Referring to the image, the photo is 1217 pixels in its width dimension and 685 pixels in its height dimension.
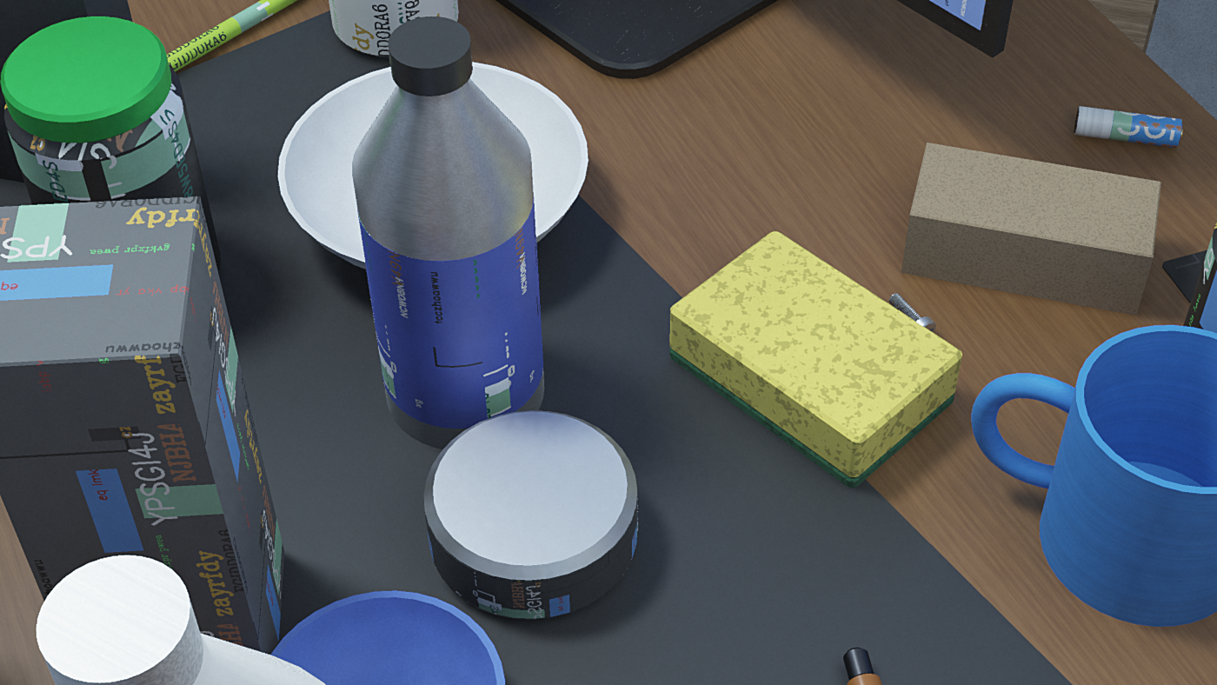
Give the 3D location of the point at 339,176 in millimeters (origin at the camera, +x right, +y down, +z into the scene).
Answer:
(-129, -80, 894)

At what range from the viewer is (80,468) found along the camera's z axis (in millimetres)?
600

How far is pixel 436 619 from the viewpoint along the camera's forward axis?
0.71 metres

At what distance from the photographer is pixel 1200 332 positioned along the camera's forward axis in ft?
2.37

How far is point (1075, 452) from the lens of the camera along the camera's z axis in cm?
70.3

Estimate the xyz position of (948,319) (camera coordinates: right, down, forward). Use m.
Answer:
(0.155, -0.010, 0.844)

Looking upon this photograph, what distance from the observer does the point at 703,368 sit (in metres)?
0.81

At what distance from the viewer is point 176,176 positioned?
79.5cm

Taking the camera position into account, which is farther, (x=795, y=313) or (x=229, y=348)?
(x=795, y=313)

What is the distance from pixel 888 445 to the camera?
77.9 cm

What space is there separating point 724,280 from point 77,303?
321 millimetres

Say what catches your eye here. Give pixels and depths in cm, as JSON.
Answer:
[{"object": "battery", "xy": [1128, 127], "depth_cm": 91.3}, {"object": "bottle", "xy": [448, 242], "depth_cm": 70.2}]

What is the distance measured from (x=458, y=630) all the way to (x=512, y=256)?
14.5 centimetres

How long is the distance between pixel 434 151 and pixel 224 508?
15.4 centimetres

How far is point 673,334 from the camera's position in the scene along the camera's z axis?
813 mm

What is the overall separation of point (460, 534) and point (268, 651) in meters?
0.09

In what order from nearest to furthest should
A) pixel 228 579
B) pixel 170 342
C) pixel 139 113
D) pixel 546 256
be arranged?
pixel 170 342 → pixel 228 579 → pixel 139 113 → pixel 546 256

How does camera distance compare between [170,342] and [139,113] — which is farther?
[139,113]
